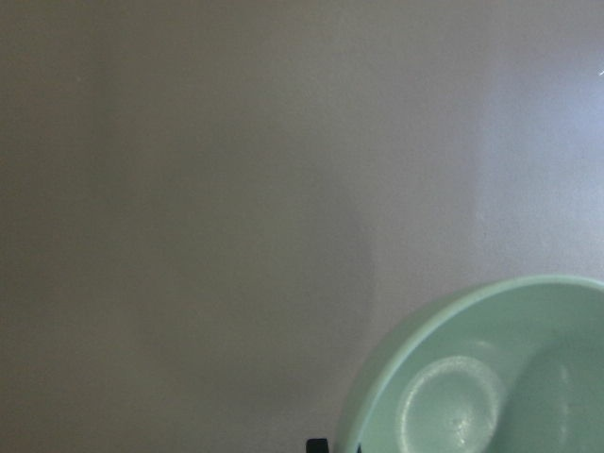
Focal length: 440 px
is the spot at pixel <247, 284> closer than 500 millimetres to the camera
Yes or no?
yes

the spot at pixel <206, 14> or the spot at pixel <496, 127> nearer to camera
That would be the spot at pixel <206, 14>.

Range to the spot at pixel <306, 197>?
Roughly 248 millimetres.

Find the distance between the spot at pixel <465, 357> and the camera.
It's roughly 200 millimetres from the lens.

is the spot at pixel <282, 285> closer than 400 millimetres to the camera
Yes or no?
yes

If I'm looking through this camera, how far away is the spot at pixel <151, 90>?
Its depth is about 215 millimetres.

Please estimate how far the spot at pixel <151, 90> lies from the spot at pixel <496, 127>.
Close to 230 millimetres.

